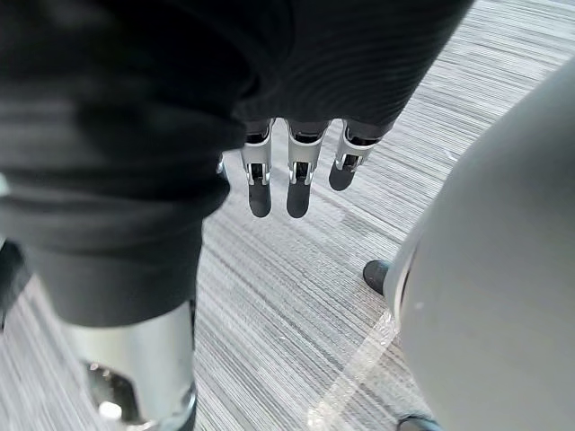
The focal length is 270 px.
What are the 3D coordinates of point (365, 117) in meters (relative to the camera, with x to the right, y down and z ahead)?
(0.025, -0.032, 0.080)

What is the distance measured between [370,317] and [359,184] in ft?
0.889

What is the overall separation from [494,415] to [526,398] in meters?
0.019

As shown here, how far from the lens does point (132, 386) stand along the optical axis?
57mm

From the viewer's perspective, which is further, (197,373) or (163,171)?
(197,373)

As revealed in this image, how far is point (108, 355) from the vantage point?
54 mm

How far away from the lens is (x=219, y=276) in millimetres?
662

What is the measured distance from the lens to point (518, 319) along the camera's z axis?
4.14 inches

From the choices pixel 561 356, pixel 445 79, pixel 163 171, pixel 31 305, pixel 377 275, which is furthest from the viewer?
pixel 31 305

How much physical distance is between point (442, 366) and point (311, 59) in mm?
156

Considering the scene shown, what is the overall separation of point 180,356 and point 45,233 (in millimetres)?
38

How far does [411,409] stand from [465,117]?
0.549 metres

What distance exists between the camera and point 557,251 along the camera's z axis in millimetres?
96

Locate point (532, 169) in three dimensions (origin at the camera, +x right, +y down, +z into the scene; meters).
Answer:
(0.096, -0.021, 0.103)

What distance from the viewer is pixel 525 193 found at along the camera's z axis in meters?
0.105

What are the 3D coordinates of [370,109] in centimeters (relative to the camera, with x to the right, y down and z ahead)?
(2.6, -3.2, 7.7)

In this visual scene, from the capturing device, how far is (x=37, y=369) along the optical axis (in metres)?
0.851

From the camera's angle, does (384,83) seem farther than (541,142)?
No

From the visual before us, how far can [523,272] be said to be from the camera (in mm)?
104

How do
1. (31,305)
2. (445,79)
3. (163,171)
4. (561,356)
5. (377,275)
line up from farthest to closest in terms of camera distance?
(31,305), (445,79), (377,275), (561,356), (163,171)

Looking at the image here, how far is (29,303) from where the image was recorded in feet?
3.138

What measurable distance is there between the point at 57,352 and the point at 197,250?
108.2 centimetres

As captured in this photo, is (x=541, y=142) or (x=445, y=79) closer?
(x=541, y=142)
